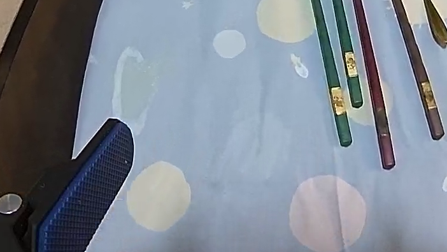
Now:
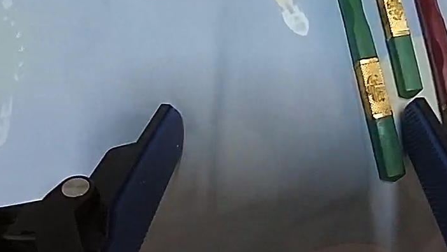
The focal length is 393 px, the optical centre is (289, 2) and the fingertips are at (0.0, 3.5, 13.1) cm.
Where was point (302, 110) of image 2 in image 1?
[303, 111]
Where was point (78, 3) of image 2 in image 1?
[186, 61]
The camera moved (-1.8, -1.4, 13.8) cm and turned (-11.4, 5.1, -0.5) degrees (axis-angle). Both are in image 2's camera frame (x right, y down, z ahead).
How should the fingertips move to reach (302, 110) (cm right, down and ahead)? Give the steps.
Same point in image 1: (303, 111)
Lens distortion: small
Without the rotation = (303, 111) rotated by (11.4, -5.1, 0.5) degrees = (267, 30)
Shift in y = 30 - 110 = -80 px
Pixels from centre = 30 - 2 = 28 px
Depth = (focal length * move down - pixels from centre * move ahead) / shift = (393 * (-1.4) - 28 * 13.8) / (-80) = (-550.2 - 386.4) / (-80) = -936.6 / (-80) = 11.7 cm
Right of the camera = (x - centre x) * depth / focal length = (302 - 289) * 11.7 / 393 = 0.4 cm
Down from the camera = (y - centre y) * depth / focal length = (110 - 2) * 11.7 / 393 = 3.2 cm
Offset = (right, down, depth) - fingertips = (0.4, 3.2, 11.7) - (0.0, 3.5, 13.1) = (0.4, -0.3, -1.4) cm
Would the fingertips close on that exact spot? yes
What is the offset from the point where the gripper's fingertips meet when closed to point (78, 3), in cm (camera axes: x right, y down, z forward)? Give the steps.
Same point in image 1: (186, 61)
Lens distortion: too large to triangulate
Estimated depth: about 13.9 cm
Right of the camera: about -8.4 cm
Down from the camera: about 0.0 cm
Offset = (right, down, depth) - fingertips = (-8.4, 0.0, 13.9) - (0.0, 3.5, 13.1) = (-8.4, -3.5, 0.8) cm
Would the fingertips close on that exact spot? no
